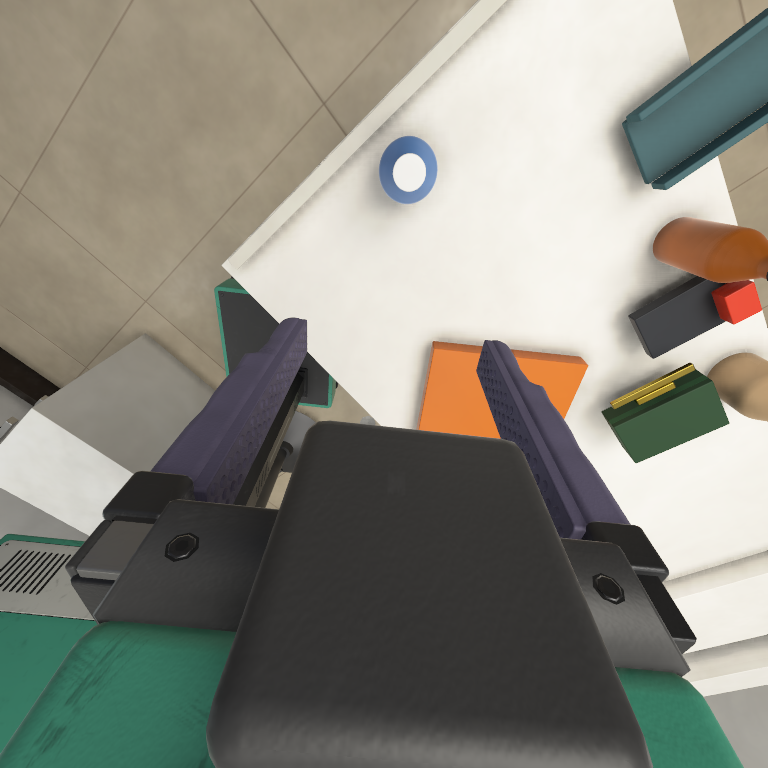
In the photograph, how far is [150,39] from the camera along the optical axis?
102.6cm

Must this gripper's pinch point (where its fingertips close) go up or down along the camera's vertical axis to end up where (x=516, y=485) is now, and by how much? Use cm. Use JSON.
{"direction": "down", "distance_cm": 3.0}

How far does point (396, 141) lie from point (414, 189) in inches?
3.56

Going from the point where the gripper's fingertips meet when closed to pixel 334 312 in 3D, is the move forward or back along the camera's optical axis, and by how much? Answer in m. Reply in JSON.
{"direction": "forward", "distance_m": 0.477}

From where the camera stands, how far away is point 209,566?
0.175 ft

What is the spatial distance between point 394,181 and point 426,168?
0.04 m

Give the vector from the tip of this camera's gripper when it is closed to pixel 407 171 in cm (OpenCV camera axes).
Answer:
(1.9, -19.7, 19.5)

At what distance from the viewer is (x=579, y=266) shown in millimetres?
585

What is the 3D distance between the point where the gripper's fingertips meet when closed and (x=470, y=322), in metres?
0.51

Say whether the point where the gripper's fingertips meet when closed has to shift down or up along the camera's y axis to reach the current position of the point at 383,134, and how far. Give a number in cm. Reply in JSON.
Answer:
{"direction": "up", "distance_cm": 33.3}

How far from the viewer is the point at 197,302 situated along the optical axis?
1.44 meters

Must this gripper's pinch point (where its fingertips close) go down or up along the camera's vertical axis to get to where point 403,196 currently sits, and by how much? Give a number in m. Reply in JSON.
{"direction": "up", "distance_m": 0.206}

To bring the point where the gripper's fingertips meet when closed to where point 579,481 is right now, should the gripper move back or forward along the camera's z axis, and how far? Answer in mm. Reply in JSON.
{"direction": "back", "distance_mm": 77}

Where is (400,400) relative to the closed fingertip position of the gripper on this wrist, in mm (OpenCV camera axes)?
(29, 52, 571)

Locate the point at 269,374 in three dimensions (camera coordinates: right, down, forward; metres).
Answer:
(-0.038, -0.003, 0.119)

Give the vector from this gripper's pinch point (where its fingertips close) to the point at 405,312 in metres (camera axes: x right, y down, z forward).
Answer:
(0.034, -0.110, 0.471)

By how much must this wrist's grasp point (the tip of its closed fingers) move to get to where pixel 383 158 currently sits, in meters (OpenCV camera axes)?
(-0.005, -0.247, 0.252)

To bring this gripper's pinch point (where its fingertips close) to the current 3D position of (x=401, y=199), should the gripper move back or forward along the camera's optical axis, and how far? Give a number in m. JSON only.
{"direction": "forward", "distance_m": 0.269}

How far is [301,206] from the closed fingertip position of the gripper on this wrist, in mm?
485
